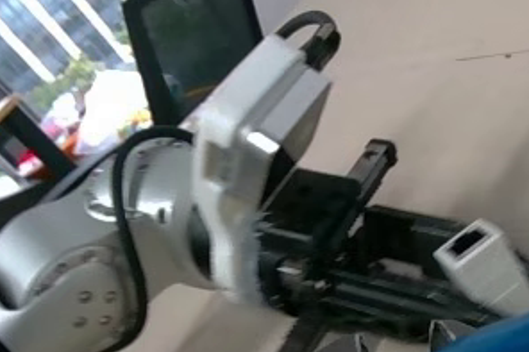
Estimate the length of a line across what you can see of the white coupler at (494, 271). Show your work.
Physical size ~ 2.2 cm
Edge pixels: (463, 295), (516, 255)
Apparent size = sqrt((516 - 463)**2 + (295 - 255)**2) = 66 px
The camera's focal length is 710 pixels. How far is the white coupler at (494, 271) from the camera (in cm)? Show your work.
Distance = focal length * physical size / apparent size = 710 * 2.2 / 66 = 23.7 cm
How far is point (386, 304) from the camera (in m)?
0.250
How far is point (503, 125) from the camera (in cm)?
33.0
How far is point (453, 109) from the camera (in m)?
0.369
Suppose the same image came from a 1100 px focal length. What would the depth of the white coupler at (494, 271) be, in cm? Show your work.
Distance = focal length * physical size / apparent size = 1100 * 2.2 / 66 = 36.7 cm
